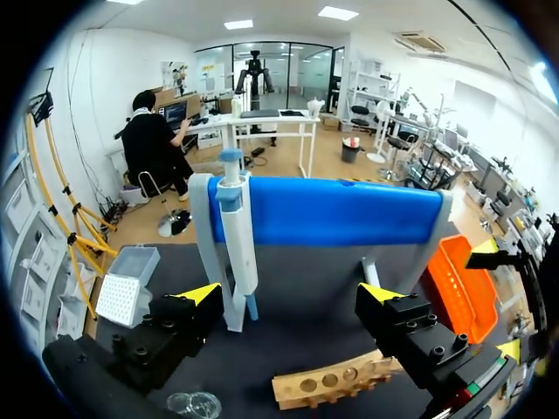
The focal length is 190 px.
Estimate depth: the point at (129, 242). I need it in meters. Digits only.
1.29
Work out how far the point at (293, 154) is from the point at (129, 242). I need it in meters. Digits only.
2.38
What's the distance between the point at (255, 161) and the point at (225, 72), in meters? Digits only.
3.99
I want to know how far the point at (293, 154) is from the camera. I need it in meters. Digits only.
2.60
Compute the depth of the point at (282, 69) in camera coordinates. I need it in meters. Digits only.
4.05
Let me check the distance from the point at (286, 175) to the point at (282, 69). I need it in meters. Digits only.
4.23
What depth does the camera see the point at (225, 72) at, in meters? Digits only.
3.90
